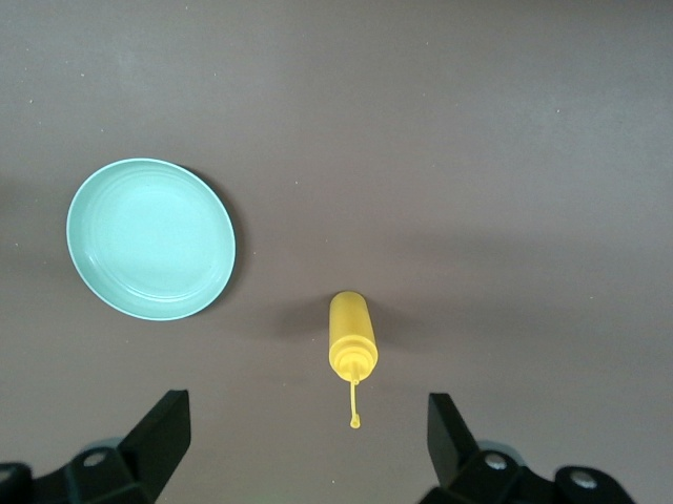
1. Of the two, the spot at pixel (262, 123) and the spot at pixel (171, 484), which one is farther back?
the spot at pixel (171, 484)
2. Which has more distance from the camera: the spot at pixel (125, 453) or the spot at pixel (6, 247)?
the spot at pixel (6, 247)
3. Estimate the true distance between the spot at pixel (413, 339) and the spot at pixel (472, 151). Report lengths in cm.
25.0 cm
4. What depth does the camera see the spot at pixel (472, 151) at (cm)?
48.0 cm
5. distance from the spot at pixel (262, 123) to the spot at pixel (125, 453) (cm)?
41.4 cm
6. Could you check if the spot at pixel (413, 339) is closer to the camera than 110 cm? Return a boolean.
true
